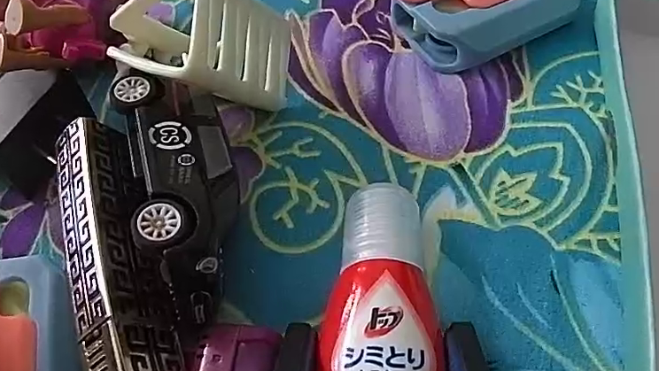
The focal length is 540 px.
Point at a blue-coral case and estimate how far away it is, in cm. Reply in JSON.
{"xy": [484, 12], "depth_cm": 16.9}
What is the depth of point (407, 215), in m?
0.13
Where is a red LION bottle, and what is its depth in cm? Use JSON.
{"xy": [376, 352], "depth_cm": 10.5}
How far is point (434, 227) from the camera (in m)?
0.14
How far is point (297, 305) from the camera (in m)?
0.13
